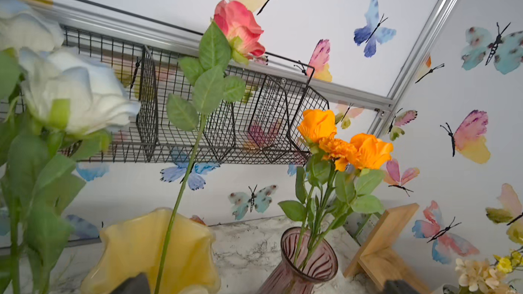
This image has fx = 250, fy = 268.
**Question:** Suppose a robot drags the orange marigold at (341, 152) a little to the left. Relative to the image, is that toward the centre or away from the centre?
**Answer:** Toward the centre

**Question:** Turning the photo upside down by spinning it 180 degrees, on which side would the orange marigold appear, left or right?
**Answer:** Left

